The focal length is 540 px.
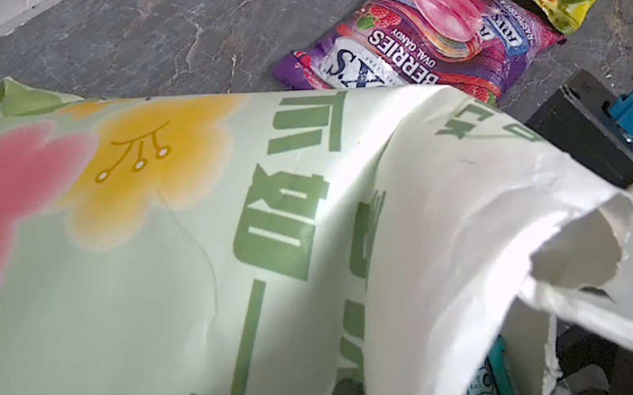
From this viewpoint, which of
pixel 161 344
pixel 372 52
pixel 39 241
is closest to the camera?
pixel 161 344

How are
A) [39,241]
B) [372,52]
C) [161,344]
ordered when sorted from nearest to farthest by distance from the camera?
[161,344]
[39,241]
[372,52]

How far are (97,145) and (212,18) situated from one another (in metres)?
0.269

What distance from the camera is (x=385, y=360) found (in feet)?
0.302

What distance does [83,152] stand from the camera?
0.556ft

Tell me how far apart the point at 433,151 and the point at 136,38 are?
34.9cm

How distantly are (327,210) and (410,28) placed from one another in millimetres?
246

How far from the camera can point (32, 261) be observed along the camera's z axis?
0.500 feet

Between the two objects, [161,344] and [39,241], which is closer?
[161,344]

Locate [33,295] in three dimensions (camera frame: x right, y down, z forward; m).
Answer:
(-0.068, 0.021, 0.147)

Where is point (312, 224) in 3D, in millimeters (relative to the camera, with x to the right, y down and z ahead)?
(0, 5, 132)

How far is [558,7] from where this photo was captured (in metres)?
0.345

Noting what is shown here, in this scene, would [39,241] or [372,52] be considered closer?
[39,241]

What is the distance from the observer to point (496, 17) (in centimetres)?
33.8

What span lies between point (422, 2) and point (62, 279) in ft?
0.927

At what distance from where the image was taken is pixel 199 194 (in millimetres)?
145

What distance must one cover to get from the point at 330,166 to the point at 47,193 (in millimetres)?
84

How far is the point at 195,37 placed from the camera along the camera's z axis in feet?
1.330

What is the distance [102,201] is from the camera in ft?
0.507

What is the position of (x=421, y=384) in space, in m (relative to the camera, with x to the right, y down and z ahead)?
(0.016, 0.024, 0.081)

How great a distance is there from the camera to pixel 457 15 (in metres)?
0.343
